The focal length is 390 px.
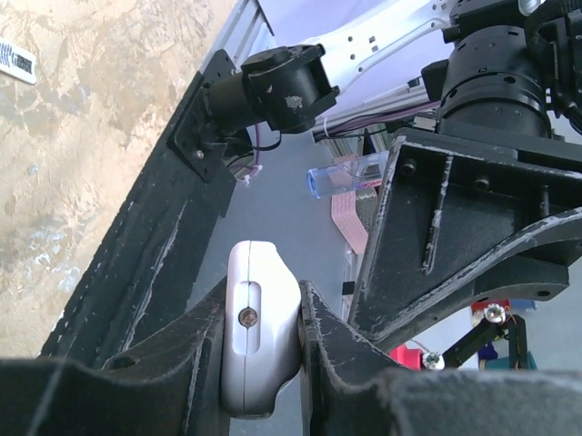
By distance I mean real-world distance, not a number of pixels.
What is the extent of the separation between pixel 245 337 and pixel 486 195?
0.122 m

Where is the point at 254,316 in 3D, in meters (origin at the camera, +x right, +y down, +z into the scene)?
(-0.010, 0.026, 0.103)

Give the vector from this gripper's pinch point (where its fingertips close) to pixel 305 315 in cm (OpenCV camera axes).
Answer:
(1.2, 0.1, -4.3)

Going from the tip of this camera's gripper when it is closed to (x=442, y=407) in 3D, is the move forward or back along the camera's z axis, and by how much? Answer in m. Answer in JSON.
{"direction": "back", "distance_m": 0.117}

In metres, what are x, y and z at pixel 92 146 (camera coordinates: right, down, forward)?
(-0.163, -0.058, 0.318)

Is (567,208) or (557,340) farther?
(557,340)

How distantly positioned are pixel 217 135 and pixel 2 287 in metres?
0.284

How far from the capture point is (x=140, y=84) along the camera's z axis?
38.3 cm

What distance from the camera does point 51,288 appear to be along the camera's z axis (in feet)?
0.877

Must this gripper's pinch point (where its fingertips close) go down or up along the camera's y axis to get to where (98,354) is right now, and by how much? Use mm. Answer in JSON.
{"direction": "down", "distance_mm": 77}

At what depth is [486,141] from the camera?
166 mm

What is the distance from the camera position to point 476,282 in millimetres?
185

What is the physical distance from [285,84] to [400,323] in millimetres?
316

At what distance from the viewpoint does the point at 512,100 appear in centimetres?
19.1

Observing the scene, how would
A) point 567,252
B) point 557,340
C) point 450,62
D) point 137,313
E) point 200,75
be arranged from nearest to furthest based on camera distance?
point 567,252
point 450,62
point 137,313
point 200,75
point 557,340

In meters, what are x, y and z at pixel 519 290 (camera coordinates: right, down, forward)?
(0.114, 0.036, 0.193)

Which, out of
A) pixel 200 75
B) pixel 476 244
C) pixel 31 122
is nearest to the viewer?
pixel 476 244

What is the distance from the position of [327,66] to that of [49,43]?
0.254m

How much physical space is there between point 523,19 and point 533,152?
13.0 cm

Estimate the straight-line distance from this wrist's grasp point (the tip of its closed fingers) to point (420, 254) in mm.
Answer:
60

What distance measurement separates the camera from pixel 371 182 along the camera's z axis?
70.0 centimetres

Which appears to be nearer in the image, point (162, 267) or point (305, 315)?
point (305, 315)

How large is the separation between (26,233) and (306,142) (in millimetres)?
576

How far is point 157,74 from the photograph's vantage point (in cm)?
40.8

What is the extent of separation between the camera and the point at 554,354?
2.293 meters

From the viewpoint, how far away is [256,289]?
0.106 metres

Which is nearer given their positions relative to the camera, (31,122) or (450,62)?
(450,62)
